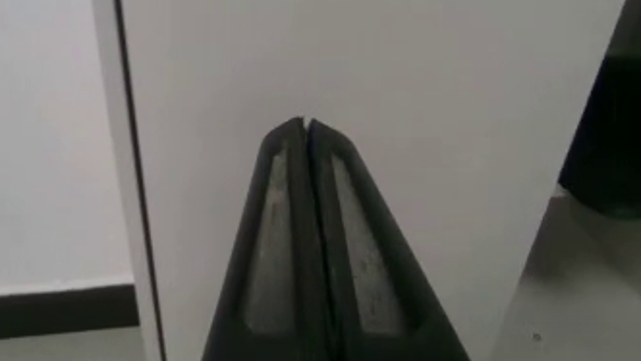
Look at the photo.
Question: What's the depth to the point at x=0, y=267, in metres? A rough figure will do. Digits only.
Answer: 0.64

Question: Quick one: depth of the point at x=377, y=120, in metres? A rough figure will do. Digits only.
Answer: 0.32

Question: Estimate depth: the point at x=234, y=60. I need it in metres. A rough figure will do. Digits only.
Answer: 0.28

Question: Kindly provide the distance between the point at x=585, y=78 and the point at x=624, y=238. I need it in metres. A rough figure will do. Digits only.
Answer: 0.38

Question: What distance is the point at x=624, y=238 from the camera at, in metres? A rough figure will do. Digits only.
Answer: 0.67

Question: What's the distance to the point at x=68, y=286 from the camera position, in metres? A rough figure will do. Digits only.
Answer: 0.67

